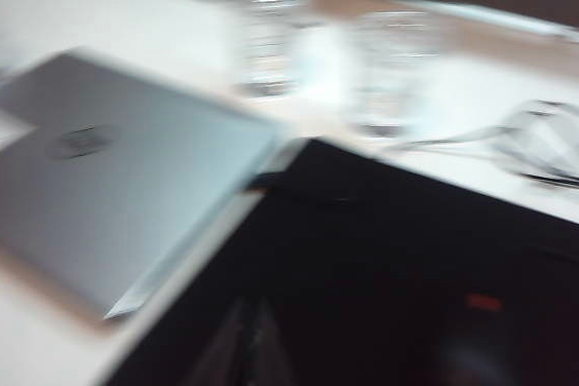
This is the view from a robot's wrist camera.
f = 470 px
Looking at the image, is the silver-grey laptop situated on the gripper's left or right? Return JSON. Answer: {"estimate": "left"}
Distance the end effector must still advance to draw even with the silver-grey laptop? (in centimeters) Return JSON. Answer: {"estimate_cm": 28.5}
